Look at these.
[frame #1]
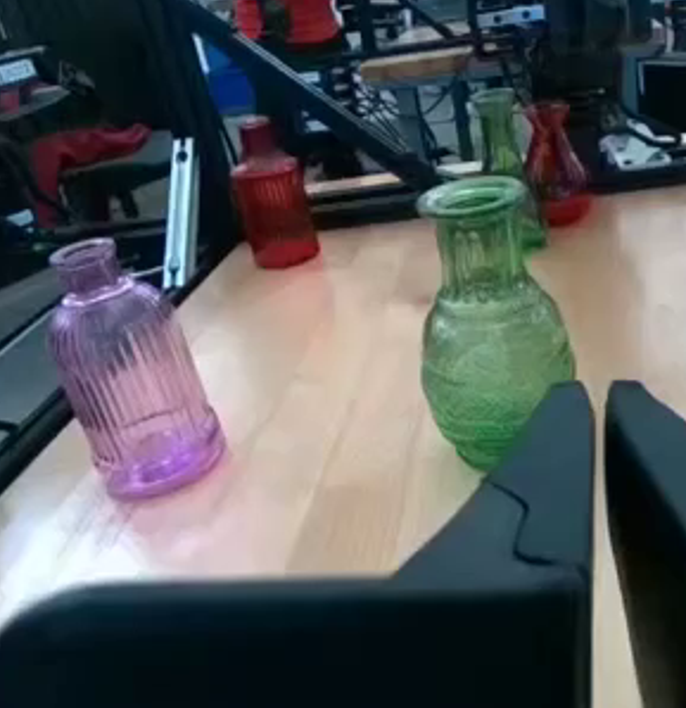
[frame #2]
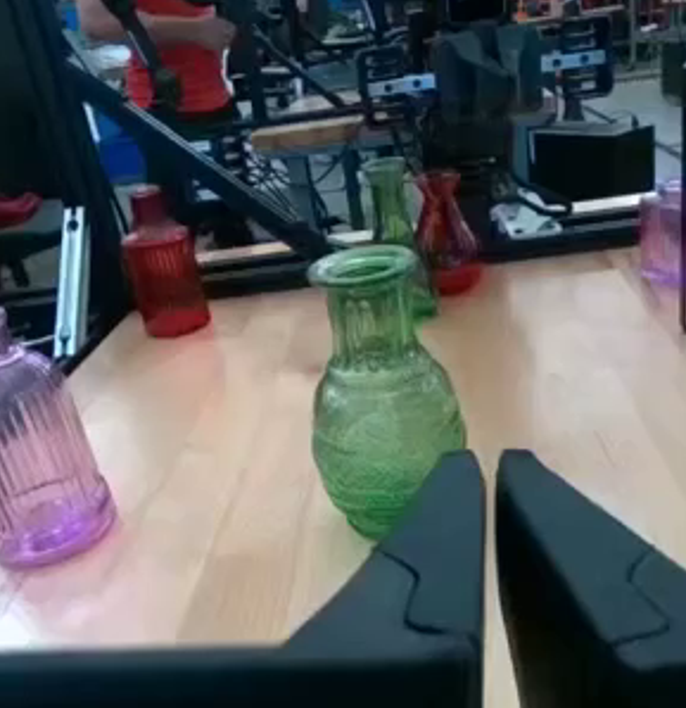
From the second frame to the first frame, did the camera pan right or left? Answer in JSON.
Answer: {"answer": "left"}
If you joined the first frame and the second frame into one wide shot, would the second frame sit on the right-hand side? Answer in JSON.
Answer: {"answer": "yes"}
